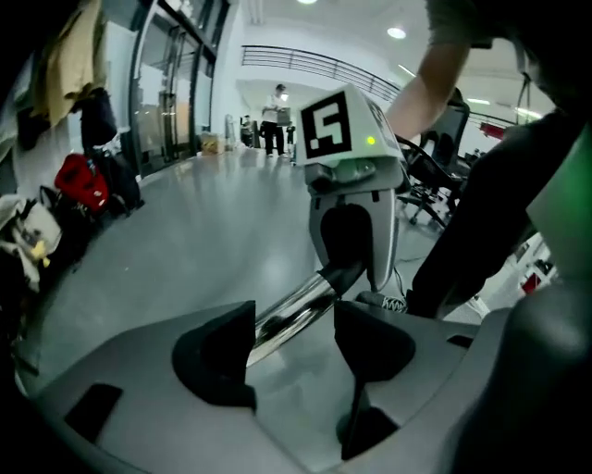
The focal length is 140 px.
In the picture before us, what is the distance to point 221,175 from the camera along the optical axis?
1.365 m

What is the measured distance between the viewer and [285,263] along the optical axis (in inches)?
20.21

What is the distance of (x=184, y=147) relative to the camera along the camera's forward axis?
6.628 ft

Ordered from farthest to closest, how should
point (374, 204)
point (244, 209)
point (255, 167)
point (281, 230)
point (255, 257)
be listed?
point (255, 167) > point (244, 209) > point (281, 230) > point (255, 257) > point (374, 204)

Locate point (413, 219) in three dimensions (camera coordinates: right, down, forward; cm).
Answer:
(101.1, -12.1, 98.2)

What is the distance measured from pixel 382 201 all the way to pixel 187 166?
262.7 cm

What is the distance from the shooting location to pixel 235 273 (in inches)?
17.53

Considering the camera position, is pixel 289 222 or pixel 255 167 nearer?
pixel 289 222

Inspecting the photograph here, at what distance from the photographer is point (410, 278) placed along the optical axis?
1.754 ft

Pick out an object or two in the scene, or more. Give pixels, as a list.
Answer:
- tube (297, 309)

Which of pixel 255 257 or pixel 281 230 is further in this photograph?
pixel 281 230

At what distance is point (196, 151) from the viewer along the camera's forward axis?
7.970 ft

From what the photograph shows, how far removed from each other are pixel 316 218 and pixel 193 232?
2.142 feet

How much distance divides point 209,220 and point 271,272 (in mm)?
467

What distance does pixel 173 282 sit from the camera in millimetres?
366

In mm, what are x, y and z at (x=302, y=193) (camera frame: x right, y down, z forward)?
(54, -346, 1149)

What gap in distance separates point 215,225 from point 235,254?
0.799ft

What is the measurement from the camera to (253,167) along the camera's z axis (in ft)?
6.024
